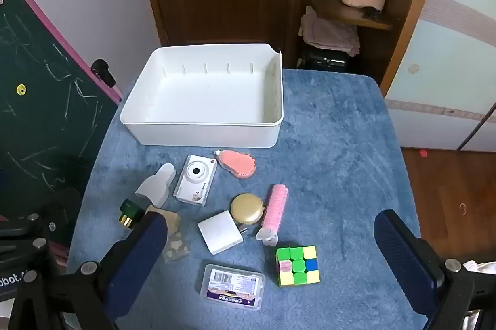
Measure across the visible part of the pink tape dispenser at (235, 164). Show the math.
Physical size: about 6.9 cm
Opposite edges: (218, 160), (255, 169)
Size in the image = sqrt((255 - 218)^2 + (169 - 160)^2) = 38 px
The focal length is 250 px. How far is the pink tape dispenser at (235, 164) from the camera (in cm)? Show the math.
Depth = focal length * physical size / size in the image = 250 * 6.9 / 38 = 45.4 cm
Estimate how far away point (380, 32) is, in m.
0.859
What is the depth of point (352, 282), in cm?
33.5
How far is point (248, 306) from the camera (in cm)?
28.9
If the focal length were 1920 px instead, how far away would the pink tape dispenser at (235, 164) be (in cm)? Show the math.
Depth = focal length * physical size / size in the image = 1920 * 6.9 / 38 = 348.6 cm
